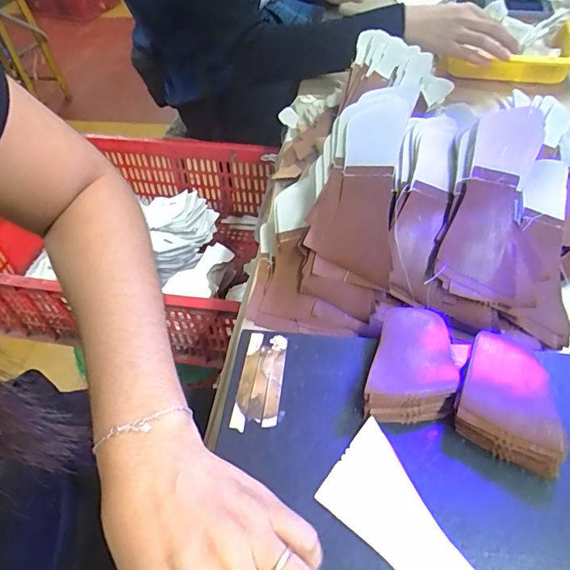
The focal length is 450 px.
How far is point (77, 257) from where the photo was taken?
29.2cm

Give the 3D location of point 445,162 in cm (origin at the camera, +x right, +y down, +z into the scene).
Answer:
(13.3, -10.1, 37.4)

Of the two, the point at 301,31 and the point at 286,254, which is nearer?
the point at 286,254

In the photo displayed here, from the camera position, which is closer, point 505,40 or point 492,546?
point 492,546

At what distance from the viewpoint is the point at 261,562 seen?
0.21 m

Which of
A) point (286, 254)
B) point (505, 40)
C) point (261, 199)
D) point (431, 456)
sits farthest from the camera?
point (261, 199)

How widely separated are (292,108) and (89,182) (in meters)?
0.41

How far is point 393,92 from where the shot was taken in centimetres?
37.5

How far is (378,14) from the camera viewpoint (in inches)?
26.49

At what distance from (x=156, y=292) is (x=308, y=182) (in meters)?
0.21

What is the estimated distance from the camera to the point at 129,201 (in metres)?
0.33

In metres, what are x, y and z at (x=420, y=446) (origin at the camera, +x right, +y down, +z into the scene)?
(0.089, 0.106, 0.297)

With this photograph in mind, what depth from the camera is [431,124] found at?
0.40m

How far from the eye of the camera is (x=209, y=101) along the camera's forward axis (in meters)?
0.87

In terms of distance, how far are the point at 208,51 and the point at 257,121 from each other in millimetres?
142

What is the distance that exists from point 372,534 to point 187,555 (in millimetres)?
116

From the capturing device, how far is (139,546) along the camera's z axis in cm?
20.9

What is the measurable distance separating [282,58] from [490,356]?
562 millimetres

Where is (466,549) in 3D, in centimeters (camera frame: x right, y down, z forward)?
(10.4, 15.2, 26.0)

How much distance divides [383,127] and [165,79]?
2.182 feet

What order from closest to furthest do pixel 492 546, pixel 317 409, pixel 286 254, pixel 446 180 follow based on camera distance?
pixel 492 546 < pixel 317 409 < pixel 446 180 < pixel 286 254

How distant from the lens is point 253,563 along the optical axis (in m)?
0.21
